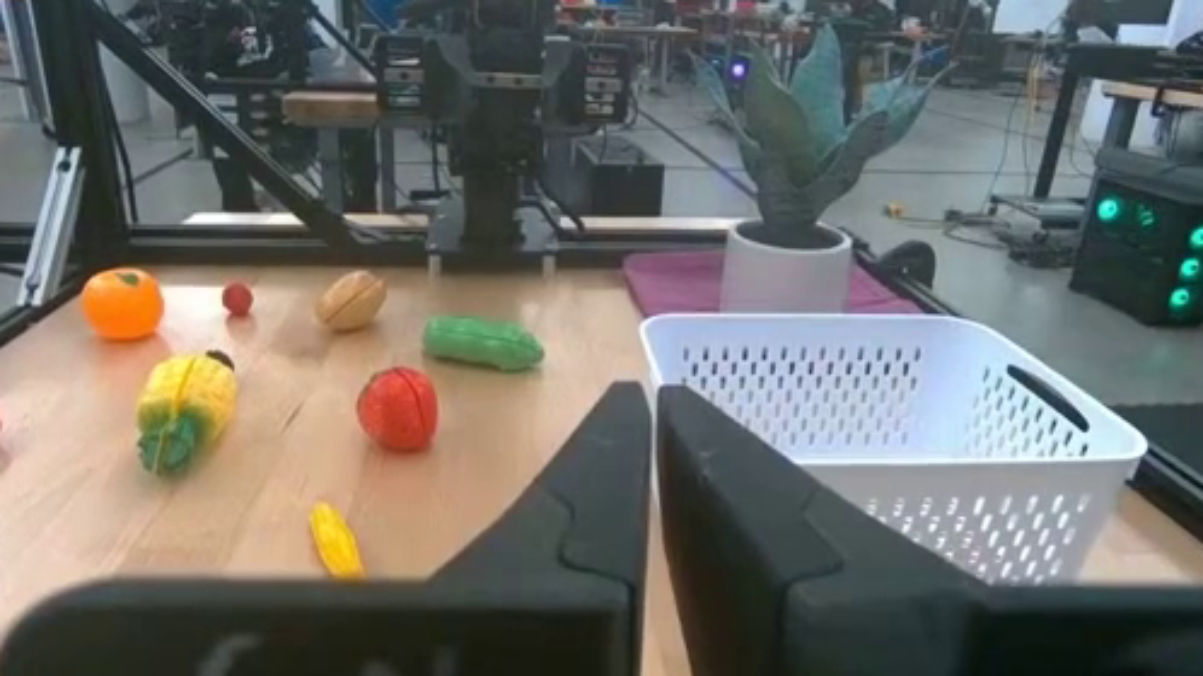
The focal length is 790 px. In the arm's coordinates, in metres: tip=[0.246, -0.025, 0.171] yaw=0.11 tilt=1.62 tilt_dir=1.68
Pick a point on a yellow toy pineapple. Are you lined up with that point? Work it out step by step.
Yellow toy pineapple: pixel (184, 411)
Going straight down, the gripper lands: below the image
Offset right in the image: about -0.220 m
Offset up in the image: about 0.288 m
Image right, in the arm's axes = (cos(yaw), sin(yaw)) = (cos(0.11), sin(0.11)) = (0.994, 0.110)
Image up, in the arm's axes = (-sin(yaw), cos(yaw)) = (-0.110, 0.994)
Move = offset right * image right + offset up * image up = -0.220 * (0.994, 0.110) + 0.288 * (-0.110, 0.994) = (-0.250, 0.262) m
Goal = tip + move = (0.246, -0.025) + (-0.250, 0.262) = (-0.004, 0.237) m
Distance to move = sqrt((-0.250)^2 + 0.262^2) = 0.362 m
Lined up (within 0.02 m)? 0.362 >= 0.02, so no
